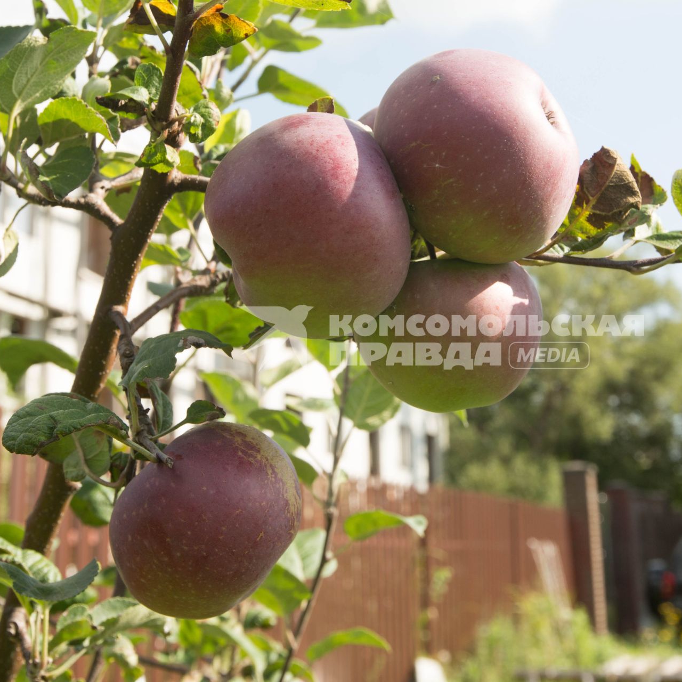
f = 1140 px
Q1. For this image, is the camera closer to the yellowing leaf at (218, 33) or not, when compared with the tree branch at (180, 294)? Reply YES or NO.
A1. YES

Q2. In the actual world, the apple at (310, 221) is how far from the yellowing leaf at (218, 33)? No need to be exact. Reply in plain English.
A2. 8 centimetres or so.

Q3. the camera and the leaf with holes at (55, 421) less than 30 centimetres apart? Reply YES or NO.
A3. NO

Q4. Guess how far the apple at (310, 221) is from the lens. No need to be exact. Reply in plain English.
A4. I'd estimate 43 centimetres.

Q5. Could you figure out which of pixel (341, 196) and pixel (595, 228) is farther away? Reply in plain English.
A5. Pixel (595, 228) is the farther one.

Q6. Is pixel (464, 199) at less than 83 centimetres from the camera? Reply YES or NO.
A6. YES

Q7. In this picture, how far from the camera is pixel (589, 217)? No need to be exact. Reply in plain English.
A7. Close to 51 centimetres.

Q8. How far is pixel (341, 196) to the tree branch at (180, 294)? No need to be exact. Reply in plain English.
A8. roughly 13 centimetres

